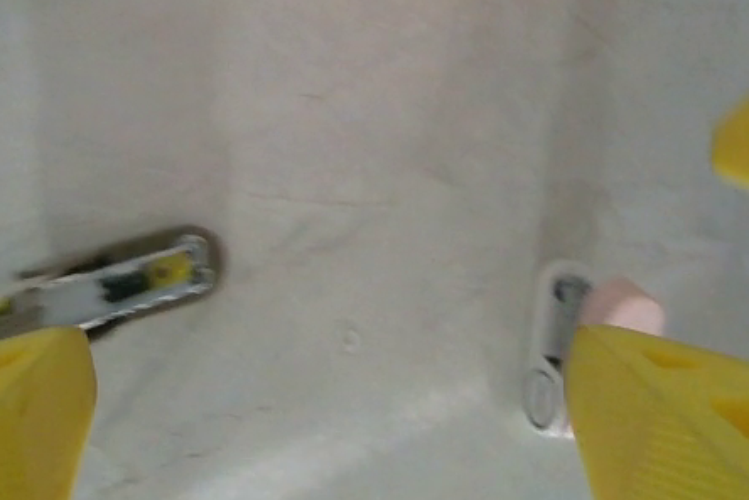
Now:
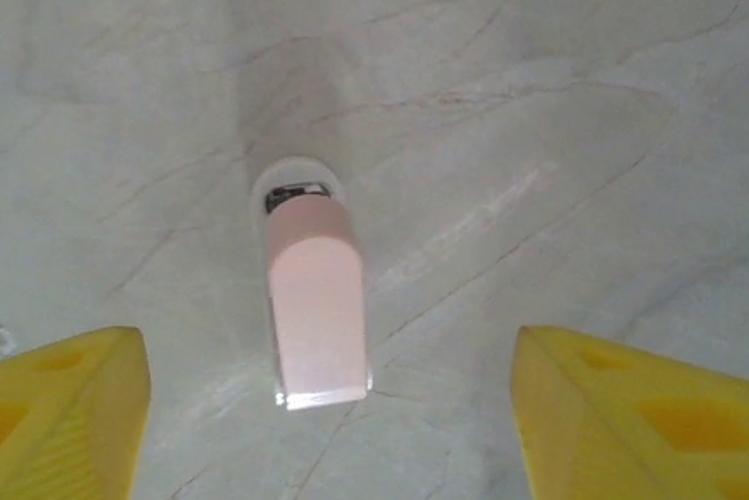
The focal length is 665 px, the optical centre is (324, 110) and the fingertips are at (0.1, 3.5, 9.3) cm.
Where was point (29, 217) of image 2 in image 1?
[395, 252]
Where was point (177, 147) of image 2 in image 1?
[500, 231]
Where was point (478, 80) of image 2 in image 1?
[676, 241]
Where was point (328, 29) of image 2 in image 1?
[600, 182]
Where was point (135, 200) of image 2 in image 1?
[464, 260]
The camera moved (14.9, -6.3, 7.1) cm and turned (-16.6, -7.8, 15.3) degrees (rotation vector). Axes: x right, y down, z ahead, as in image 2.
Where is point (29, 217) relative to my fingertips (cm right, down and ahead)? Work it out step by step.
In image 1: (395, 252)
Lens distortion: small
With the camera's turn undone = (395, 252) rotated by (16.6, 7.8, -15.3) degrees = (496, 24)
Disparity in x = 496 − 29 = 467 px
Pixels from centre = 496 − 324 = 172 px
Depth = (focal length × move right − pixels from centre × move ahead) / disparity = (665 × 14.9 − 172 × 7.1) / 467 = (9908.5 − 1221.2) / 467 = 8687.3 / 467 = 18.6 cm
Right of the camera = (x − centre x) × depth / focal length = (29 − 324) × 18.6 / 665 = -8.3 cm
Down from the camera = (y − centre y) × depth / focal length = (217 − 110) × 18.6 / 665 = 3.0 cm
From the fingertips = (right, down, depth) − fingertips = (-8.3, 3.0, 18.6) − (0.1, 3.5, 9.3) = (-8.4, -0.5, 9.3) cm
Between the fingers? no
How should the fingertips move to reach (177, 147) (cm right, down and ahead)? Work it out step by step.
In image 1: (500, 231)
Lens distortion: small
With the camera's turn undone = (500, 231) rotated by (16.6, 7.8, -15.3) degrees = (602, -26)
Disparity in x = 602 − 177 = 425 px
Pixels from centre = 602 − 324 = 278 px
Depth = (focal length × move right − pixels from centre × move ahead) / disparity = (665 × 14.9 − 278 × 7.1) / 425 = (9908.5 − 1973.8) / 425 = 7934.7 / 425 = 18.7 cm
Right of the camera = (x − centre x) × depth / focal length = (177 − 324) × 18.7 / 665 = -4.1 cm
Down from the camera = (y − centre y) × depth / focal length = (147 − 110) × 18.7 / 665 = 1.0 cm
From the fingertips = (right, down, depth) − fingertips = (-4.1, 1.0, 18.7) − (0.1, 3.5, 9.3) = (-4.2, -2.5, 9.4) cm
Between the fingers? no
